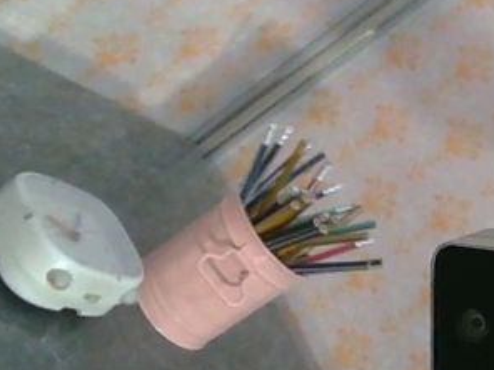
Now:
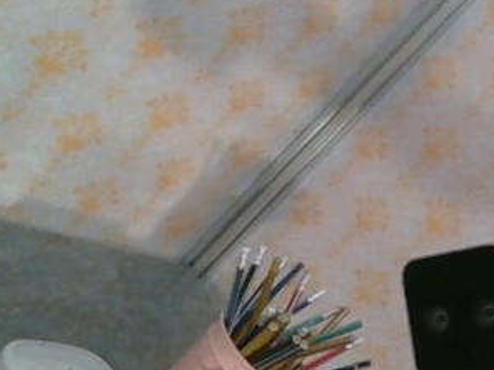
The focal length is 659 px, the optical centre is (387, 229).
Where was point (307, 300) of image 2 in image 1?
[323, 192]
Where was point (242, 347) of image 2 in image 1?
[257, 223]
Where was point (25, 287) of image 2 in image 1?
[36, 126]
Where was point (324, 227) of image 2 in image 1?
[339, 129]
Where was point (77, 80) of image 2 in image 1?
out of view
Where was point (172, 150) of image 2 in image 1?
[200, 17]
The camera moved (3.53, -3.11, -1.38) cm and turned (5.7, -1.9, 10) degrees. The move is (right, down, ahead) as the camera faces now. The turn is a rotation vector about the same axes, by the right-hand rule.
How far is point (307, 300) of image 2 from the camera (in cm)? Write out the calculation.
Match in image 1: (323, 192)
Lens distortion: small
With the camera's turn undone = (323, 192) rotated by (-5.7, 1.9, -10) degrees = (345, 267)
Shift in x = 345 - 307 = 38 px
Pixels from centre = 345 - 387 = -42 px
Depth = (focal length * move right - pixels from centre * move ahead) / shift = (659 * 3.53 - (-42) * (-1.38)) / 38 = (2326.27 - 57.96) / 38 = 2268.31 / 38 = 59.7 cm
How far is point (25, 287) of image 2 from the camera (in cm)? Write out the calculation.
Match in image 1: (36, 126)
Lens distortion: small
With the camera's turn undone = (36, 126) rotated by (-5.7, 1.9, -10) degrees = (59, 252)
Shift in y = 252 - 287 = -35 px
Pixels from centre = 252 - 229 = 23 px
Depth = (focal length * move down - pixels from centre * move ahead) / shift = (659 * (-3.11) - 23 * (-1.38)) / (-35) = (-2049.49 - (-31.74)) / (-35) = -2017.75 / (-35) = 57.6 cm
